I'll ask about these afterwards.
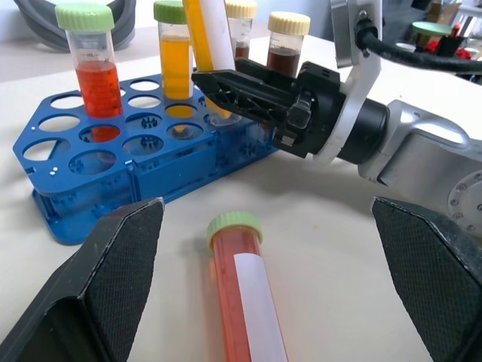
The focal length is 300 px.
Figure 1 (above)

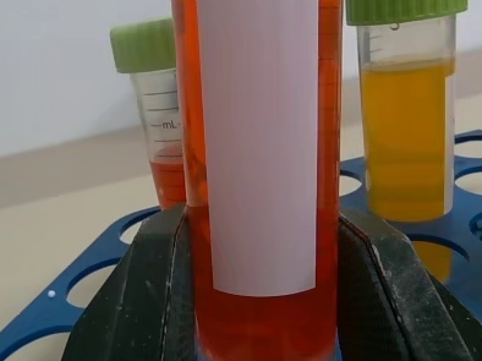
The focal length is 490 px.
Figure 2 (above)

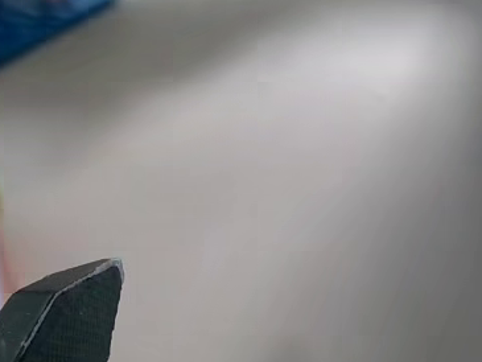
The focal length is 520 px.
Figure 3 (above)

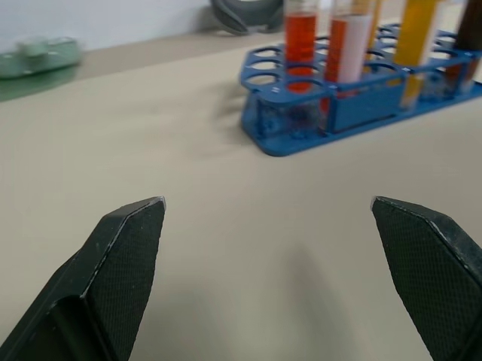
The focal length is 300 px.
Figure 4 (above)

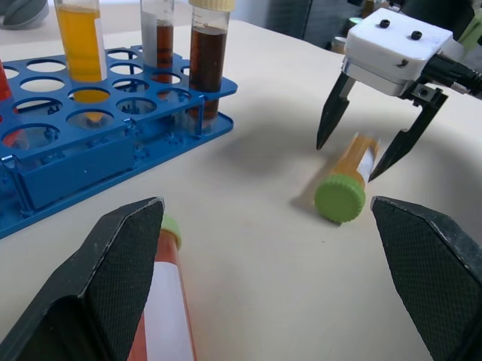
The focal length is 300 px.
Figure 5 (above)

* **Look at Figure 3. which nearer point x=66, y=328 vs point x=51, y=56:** Point x=66, y=328
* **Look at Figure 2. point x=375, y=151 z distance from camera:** 16 centimetres
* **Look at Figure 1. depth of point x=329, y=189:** 26 centimetres
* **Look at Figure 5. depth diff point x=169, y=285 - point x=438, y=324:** 7 centimetres
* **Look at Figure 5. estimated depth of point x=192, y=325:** 15 centimetres
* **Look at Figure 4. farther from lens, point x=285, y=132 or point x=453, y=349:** Point x=285, y=132
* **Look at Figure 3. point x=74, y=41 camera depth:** 26 centimetres
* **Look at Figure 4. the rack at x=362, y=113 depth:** 24 centimetres
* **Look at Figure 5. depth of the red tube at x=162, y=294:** 13 centimetres
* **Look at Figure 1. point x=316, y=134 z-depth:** 20 centimetres
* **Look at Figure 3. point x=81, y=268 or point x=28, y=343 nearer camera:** Point x=28, y=343
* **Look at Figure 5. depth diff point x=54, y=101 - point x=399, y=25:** 3 centimetres
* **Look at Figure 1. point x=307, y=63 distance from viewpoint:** 20 centimetres
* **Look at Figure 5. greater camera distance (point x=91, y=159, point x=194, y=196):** Point x=194, y=196
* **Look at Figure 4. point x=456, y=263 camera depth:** 6 centimetres
